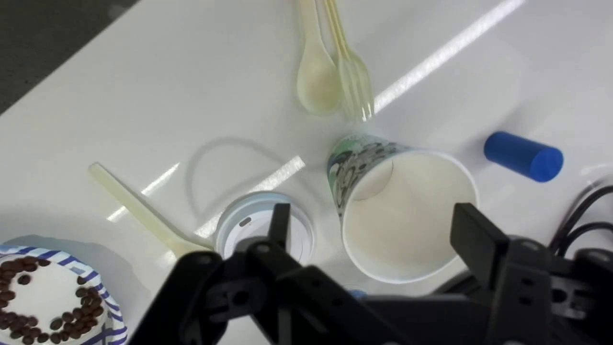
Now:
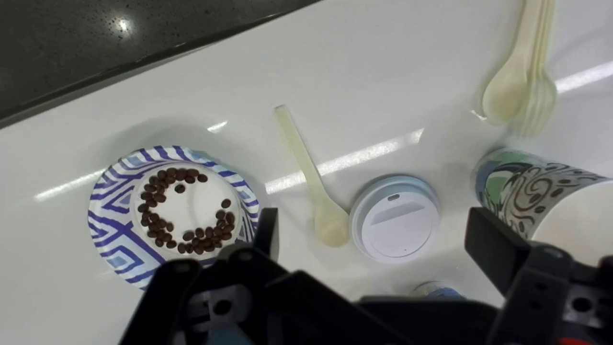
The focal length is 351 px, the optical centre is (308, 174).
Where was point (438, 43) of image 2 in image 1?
[230, 53]
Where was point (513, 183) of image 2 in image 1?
[337, 176]
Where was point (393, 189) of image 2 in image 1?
[244, 212]
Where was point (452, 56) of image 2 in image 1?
[250, 62]
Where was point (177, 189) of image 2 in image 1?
[20, 281]
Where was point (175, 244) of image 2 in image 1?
[44, 337]
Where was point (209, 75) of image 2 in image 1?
[1, 157]
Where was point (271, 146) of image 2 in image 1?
[102, 207]
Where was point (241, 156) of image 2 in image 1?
[75, 227]
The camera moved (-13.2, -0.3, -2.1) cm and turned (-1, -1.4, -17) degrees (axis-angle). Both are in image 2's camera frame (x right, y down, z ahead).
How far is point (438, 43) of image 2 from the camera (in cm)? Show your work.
Same point in image 1: (230, 53)
Lens distortion: small
Without the rotation = (230, 53) rotated by (1, 1.4, 17) degrees = (278, 30)
Disparity in x = 278 - 438 = -160 px
Pixels from centre = 278 - 308 = -30 px
Depth = (focal length * move right - pixels from centre * move ahead) / disparity = (351 * (-13.2) - (-30) * (-2.1)) / (-160) = (-4633.2 - 63) / (-160) = -4696.2 / (-160) = 29.4 cm
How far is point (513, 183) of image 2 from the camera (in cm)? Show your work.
Same point in image 1: (337, 176)
Lens distortion: small
Without the rotation = (337, 176) rotated by (1, 1.4, 17) degrees = (345, 180)
Disparity in x = 345 - 513 = -168 px
Pixels from centre = 345 - 308 = 37 px
Depth = (focal length * move right - pixels from centre * move ahead) / disparity = (351 * (-13.2) - 37 * (-2.1)) / (-168) = (-4633.2 - (-77.7)) / (-168) = -4555.5 / (-168) = 27.1 cm
